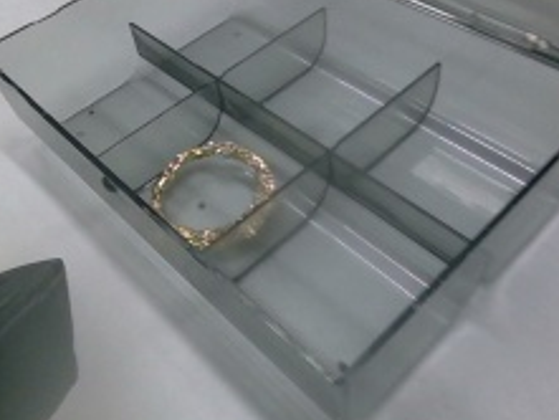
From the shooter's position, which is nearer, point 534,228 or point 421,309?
point 421,309

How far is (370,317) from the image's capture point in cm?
16.9

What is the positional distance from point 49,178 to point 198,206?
6.7 cm

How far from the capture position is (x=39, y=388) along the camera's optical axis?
0.078 metres

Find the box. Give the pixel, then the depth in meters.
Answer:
[312,193], 0.192 meters

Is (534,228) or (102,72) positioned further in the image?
(102,72)

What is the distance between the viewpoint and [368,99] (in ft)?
0.752

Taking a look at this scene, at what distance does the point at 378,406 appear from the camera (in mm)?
152

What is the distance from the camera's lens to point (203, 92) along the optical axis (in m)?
0.226

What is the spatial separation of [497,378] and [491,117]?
0.106 metres

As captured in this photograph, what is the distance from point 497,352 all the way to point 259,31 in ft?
0.602

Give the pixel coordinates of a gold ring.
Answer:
(213, 193)

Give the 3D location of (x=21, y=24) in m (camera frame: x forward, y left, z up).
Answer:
(0.298, 0.136, 0.098)

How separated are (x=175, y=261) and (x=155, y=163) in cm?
6.2

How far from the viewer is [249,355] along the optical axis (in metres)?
0.167

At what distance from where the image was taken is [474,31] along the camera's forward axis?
192mm

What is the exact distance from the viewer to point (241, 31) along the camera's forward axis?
10.63 inches

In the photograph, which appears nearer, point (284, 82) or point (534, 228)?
point (534, 228)

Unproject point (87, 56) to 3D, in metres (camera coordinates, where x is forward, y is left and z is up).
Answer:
(0.238, 0.081, 0.064)
